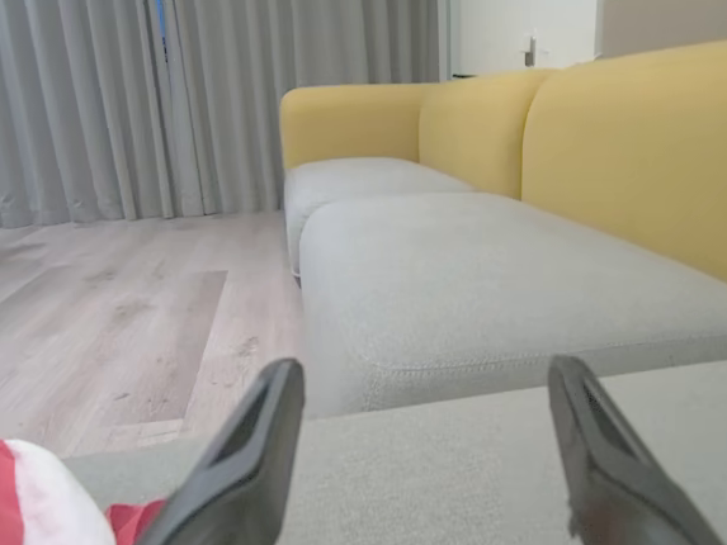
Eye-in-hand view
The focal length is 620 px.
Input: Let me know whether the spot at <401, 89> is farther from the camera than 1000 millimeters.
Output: yes
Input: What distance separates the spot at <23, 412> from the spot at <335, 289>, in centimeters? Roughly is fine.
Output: 83
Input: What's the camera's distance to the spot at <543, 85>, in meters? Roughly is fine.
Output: 1.62
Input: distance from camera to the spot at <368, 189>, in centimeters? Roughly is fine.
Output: 178
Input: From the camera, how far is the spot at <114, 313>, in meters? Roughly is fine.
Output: 1.94
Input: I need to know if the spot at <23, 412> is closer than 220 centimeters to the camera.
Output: yes
